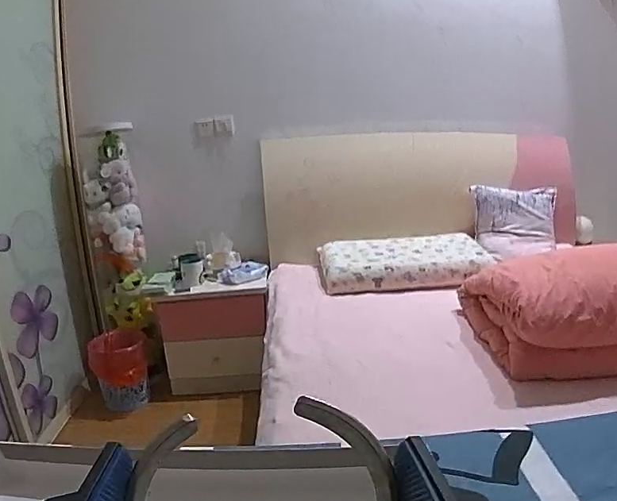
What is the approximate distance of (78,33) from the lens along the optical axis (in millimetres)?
2024

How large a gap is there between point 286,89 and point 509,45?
1111 millimetres

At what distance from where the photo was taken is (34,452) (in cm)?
30.5

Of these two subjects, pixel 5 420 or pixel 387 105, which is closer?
pixel 5 420

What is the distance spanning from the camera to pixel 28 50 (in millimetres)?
1699

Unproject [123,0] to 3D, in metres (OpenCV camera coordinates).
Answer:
(-0.838, -1.230, 2.011)

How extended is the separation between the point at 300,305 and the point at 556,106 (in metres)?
1.644

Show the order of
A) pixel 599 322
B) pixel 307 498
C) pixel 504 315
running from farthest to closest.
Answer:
pixel 504 315, pixel 599 322, pixel 307 498

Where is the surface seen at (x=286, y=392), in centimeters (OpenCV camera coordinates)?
(-4.9, 32.5, 109.4)

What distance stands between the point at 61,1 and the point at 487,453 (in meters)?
2.550

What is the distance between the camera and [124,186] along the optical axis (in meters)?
1.970

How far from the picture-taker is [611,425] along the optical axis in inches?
13.55

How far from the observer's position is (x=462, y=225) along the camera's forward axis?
2.151m

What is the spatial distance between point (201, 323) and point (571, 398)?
4.618ft

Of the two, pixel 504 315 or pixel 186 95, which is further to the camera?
pixel 186 95

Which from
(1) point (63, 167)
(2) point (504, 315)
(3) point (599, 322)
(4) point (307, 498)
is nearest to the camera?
(4) point (307, 498)

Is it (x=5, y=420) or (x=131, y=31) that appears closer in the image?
(x=5, y=420)

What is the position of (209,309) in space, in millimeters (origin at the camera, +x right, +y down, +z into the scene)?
(-393, 230, 1907)

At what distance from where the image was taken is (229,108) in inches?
83.57

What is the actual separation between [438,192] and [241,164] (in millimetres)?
881

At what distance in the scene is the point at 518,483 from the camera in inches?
11.53

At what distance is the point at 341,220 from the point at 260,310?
550 millimetres

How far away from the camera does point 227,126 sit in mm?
2134
